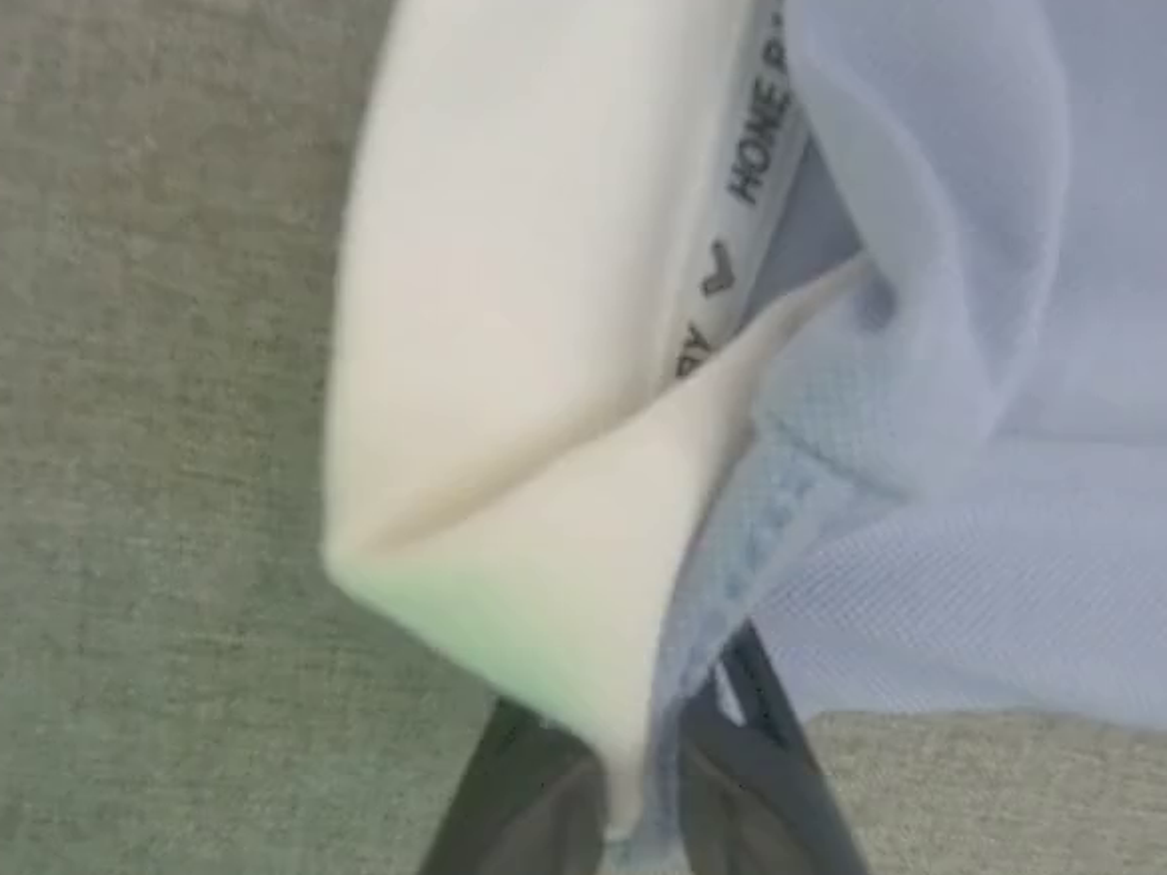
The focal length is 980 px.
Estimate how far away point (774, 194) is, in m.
0.099
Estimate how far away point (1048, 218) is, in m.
0.099
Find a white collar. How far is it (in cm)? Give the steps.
Location: (514, 350)
Edges: (340, 260), (764, 359)
Apparent span = sqrt((764 - 340)**2 + (359 - 260)**2) = 435 px
Real span ~ 4.2 cm
Distance from the camera = focal length * real span / apparent span = 980 * 4.2 / 435 = 9.5 cm
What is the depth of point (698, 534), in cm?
9.2
